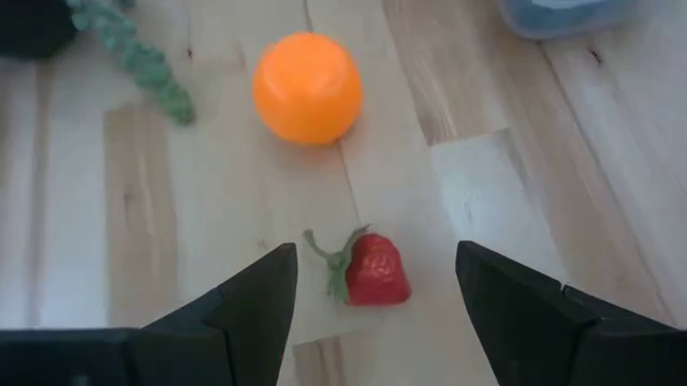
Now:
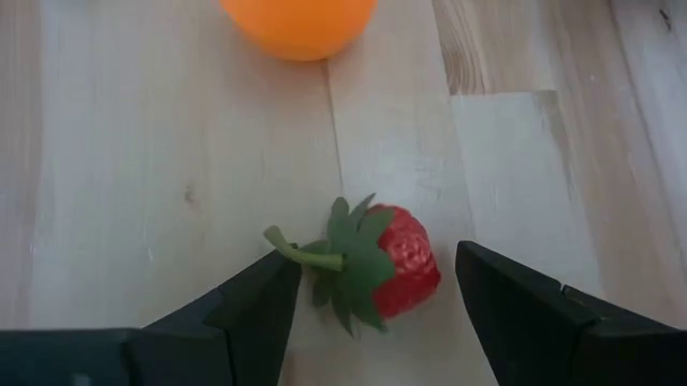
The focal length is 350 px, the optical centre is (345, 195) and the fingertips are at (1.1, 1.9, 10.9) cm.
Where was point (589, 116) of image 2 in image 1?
[539, 142]
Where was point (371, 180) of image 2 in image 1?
[380, 215]
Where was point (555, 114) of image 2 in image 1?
[510, 146]
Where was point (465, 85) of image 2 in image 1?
[438, 137]
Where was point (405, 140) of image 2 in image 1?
[400, 184]
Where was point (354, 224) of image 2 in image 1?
[352, 243]
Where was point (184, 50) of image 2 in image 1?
[247, 150]
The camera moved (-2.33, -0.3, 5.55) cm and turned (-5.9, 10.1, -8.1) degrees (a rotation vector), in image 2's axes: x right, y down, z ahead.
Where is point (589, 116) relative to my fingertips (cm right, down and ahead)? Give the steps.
In image 1: (539, 142)
Lens distortion: small
Corrected for the turn = (539, 142) rotated by (5.9, -10.1, 8.1) degrees = (475, 132)
Parallax in x = 475 - 589 = -114 px
Pixels from centre = 475 - 345 = 130 px
Depth = (focal length · move right - pixels from centre · move ahead) / parallax = (350 · (-2.33) - 130 · 5.55) / (-114) = (-815.5 - 721.5) / (-114) = -1537 / (-114) = 13.5 cm
Right of the camera ≈ 9.6 cm
Down from the camera ≈ -3.1 cm
Offset = (right, down, depth) - fingertips = (9.6, -3.1, 13.5) - (1.1, 1.9, 10.9) = (8.5, -5.0, 2.6) cm
Between the fingers? no
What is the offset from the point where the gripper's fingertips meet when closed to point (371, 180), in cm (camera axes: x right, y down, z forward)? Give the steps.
In image 1: (380, 215)
Lens distortion: small
Corrected for the turn = (380, 215) rotated by (5.9, -10.1, 8.1) degrees = (318, 179)
Parallax in x = 318 - 371 = -53 px
Pixels from centre = 318 - 345 = -27 px
Depth = (focal length · move right - pixels from centre · move ahead) / parallax = (350 · (-2.33) - (-27) · 5.55) / (-53) = (-815.5 - (-149.85)) / (-53) = -665.65 / (-53) = 12.6 cm
Right of the camera = (x - centre x) · depth / focal length = (371 - 345) · 12.6 / 350 = 0.9 cm
Down from the camera = (y - centre y) · depth / focal length = (180 - 195) · 12.6 / 350 = -0.5 cm
Offset = (right, down, depth) - fingertips = (0.9, -0.5, 12.6) - (1.1, 1.9, 10.9) = (-0.2, -2.4, 1.7) cm
Between the fingers? no
